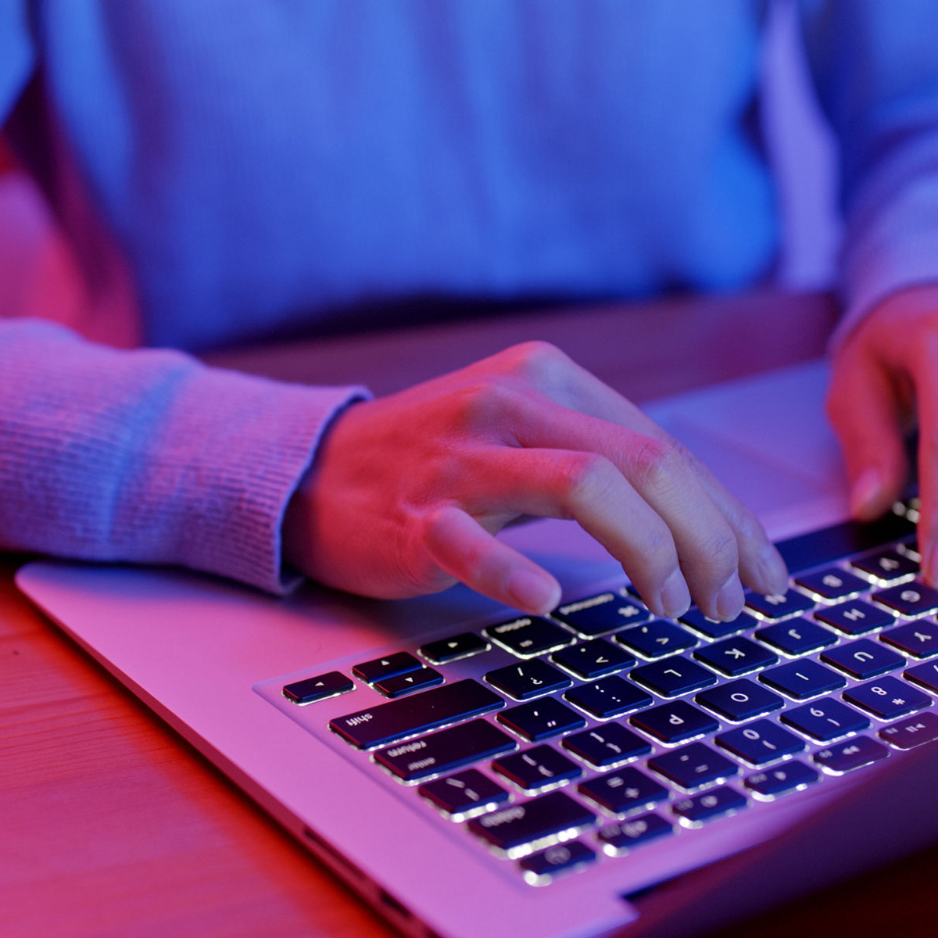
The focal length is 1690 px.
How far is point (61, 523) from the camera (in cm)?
48.7
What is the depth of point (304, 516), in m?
0.477
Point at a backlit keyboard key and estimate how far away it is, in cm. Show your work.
Pixel: (416, 713)
Edges: (336, 733), (497, 694)
Apparent size = √((497 - 336)² + (733 - 694)²) = 166 px
Physical size ≈ 3.9 cm
Distance = focal length · physical size / apparent size = 1690 · 3.9 / 166 = 39.7 cm
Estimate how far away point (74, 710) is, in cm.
42.5
